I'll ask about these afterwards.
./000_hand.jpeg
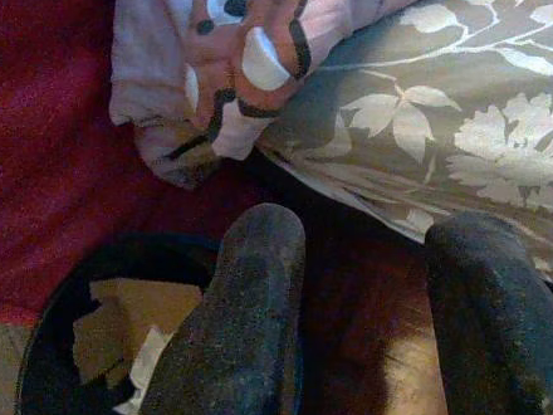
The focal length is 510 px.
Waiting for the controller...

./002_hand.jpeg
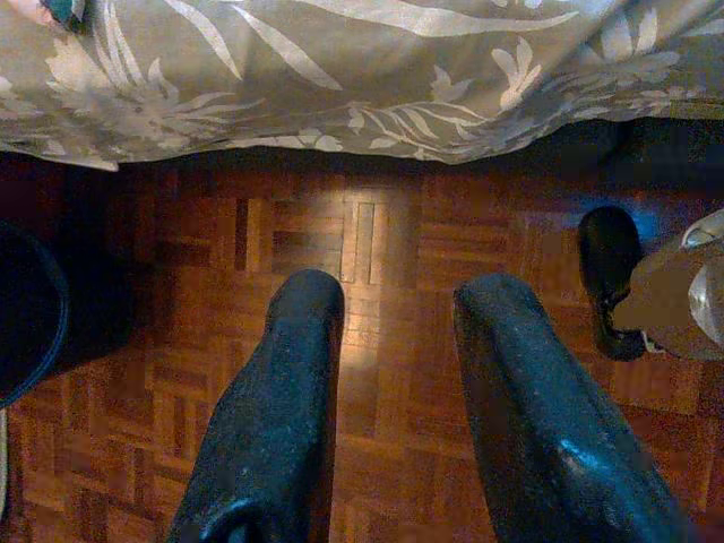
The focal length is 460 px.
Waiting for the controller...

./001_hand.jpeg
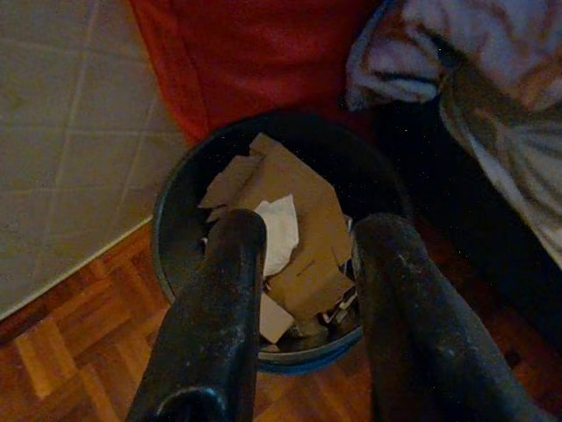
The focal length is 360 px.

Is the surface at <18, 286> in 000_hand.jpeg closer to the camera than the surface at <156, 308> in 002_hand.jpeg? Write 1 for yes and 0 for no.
1
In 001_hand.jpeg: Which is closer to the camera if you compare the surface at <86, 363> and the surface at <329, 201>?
The surface at <329, 201>.
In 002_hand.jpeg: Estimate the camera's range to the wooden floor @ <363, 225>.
28.4 inches.
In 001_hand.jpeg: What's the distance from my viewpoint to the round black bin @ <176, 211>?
17.3 inches.
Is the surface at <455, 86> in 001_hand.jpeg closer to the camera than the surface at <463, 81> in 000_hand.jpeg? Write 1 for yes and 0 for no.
0
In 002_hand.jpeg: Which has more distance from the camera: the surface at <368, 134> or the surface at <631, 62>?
The surface at <368, 134>.
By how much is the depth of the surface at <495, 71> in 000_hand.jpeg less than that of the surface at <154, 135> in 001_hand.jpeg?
9.6 inches.
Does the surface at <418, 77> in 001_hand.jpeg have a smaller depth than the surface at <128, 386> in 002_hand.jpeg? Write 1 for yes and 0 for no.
1
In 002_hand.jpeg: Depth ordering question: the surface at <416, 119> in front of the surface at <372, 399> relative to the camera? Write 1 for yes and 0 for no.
1
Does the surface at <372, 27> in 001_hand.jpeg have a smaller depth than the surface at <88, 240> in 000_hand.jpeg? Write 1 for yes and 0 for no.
1
